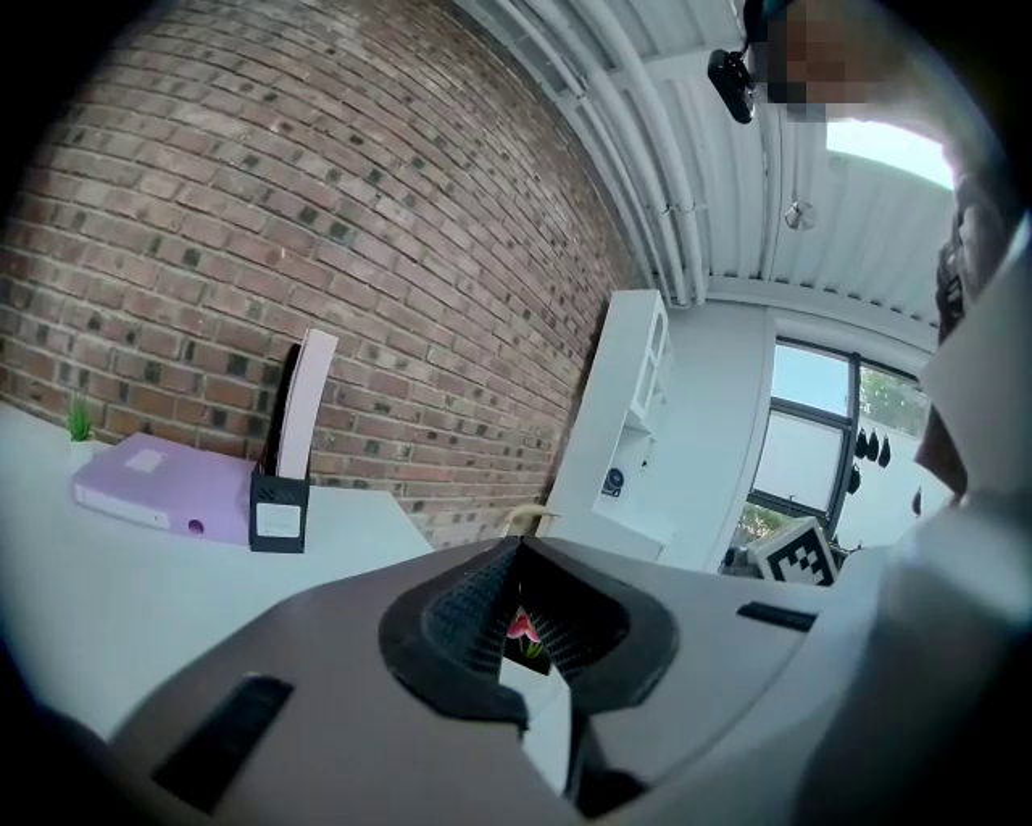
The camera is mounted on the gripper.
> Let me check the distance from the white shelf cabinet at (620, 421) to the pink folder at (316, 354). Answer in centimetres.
113
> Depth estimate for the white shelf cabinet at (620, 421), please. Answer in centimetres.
110
